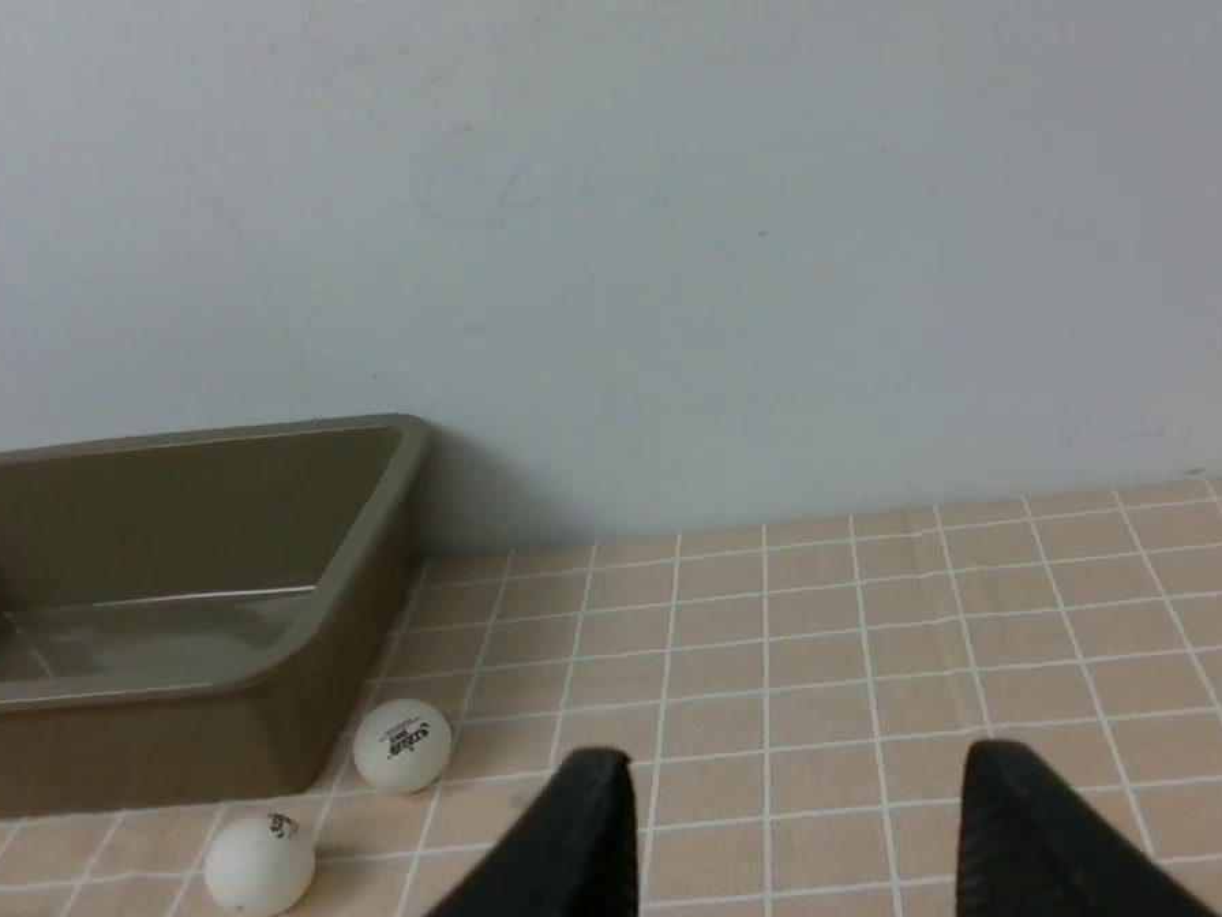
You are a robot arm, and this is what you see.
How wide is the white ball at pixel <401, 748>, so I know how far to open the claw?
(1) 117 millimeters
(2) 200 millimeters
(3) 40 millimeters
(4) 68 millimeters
3

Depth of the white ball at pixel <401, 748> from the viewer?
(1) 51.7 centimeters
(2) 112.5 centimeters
1

